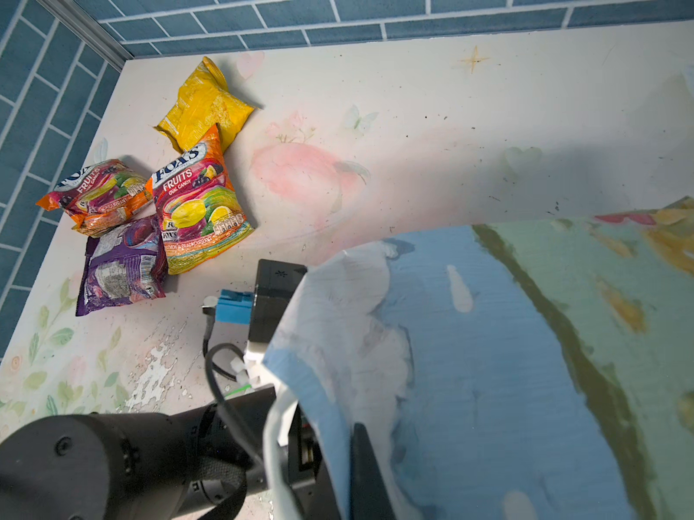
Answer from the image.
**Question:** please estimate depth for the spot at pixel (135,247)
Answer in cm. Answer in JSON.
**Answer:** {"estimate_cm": 38.8}

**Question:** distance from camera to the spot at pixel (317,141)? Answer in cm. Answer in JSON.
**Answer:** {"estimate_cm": 39.9}

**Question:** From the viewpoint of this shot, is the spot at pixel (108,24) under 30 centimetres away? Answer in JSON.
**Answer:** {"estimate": false}

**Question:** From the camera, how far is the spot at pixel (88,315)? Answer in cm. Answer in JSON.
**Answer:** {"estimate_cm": 44.3}

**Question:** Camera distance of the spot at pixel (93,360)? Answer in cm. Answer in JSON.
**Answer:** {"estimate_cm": 41.7}

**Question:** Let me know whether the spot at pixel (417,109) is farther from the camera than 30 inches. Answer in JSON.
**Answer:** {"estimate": false}

